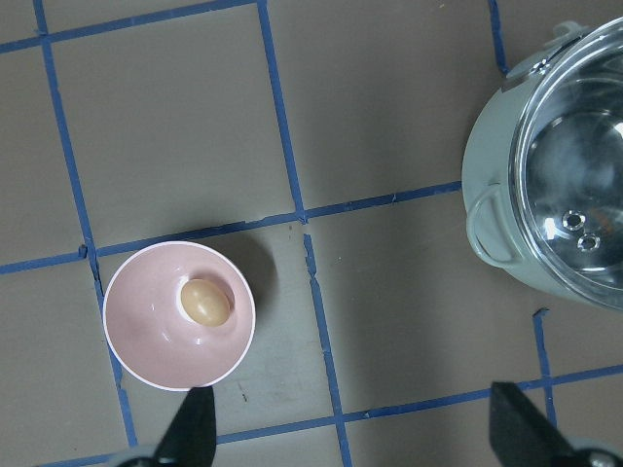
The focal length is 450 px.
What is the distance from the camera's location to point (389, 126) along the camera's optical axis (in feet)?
1.609

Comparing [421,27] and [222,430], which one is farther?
[222,430]

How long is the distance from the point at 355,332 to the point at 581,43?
34.6 cm

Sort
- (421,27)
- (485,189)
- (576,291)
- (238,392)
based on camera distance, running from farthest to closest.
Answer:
1. (238,392)
2. (421,27)
3. (485,189)
4. (576,291)

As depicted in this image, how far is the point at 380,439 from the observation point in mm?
516

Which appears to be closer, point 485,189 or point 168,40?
point 485,189

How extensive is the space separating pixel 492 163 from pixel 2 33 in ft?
1.729

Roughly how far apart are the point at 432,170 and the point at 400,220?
64 millimetres

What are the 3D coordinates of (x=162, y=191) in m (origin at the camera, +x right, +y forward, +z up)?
(-0.170, 0.497, 0.046)

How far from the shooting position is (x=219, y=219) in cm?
50.0

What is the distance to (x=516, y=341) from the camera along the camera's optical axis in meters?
0.506

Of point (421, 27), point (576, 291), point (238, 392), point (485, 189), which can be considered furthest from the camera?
point (238, 392)

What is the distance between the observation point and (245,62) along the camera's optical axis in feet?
1.595

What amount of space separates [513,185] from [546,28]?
232 mm

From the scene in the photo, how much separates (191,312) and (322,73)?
29.2 cm

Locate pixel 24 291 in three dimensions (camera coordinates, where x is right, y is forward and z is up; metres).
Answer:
(-0.328, 0.506, -0.066)

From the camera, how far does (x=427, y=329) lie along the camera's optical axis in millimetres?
506

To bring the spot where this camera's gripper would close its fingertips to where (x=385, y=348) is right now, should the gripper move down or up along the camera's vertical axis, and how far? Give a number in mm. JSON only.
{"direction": "down", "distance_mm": 73}

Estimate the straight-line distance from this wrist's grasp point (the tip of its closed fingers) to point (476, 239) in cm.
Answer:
27.7

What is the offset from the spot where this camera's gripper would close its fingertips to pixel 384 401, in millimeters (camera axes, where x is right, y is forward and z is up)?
(66, 352, -134)

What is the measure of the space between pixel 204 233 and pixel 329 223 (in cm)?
13.9

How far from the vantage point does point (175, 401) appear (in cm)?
51.6

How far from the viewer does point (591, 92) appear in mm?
422

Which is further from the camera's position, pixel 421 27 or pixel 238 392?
pixel 238 392

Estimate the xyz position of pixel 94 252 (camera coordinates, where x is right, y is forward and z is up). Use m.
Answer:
(-0.247, 0.503, -0.022)

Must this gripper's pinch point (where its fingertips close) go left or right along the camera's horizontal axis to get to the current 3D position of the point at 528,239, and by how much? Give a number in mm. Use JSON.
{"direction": "right", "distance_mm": 161}

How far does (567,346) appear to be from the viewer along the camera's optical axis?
0.506 meters
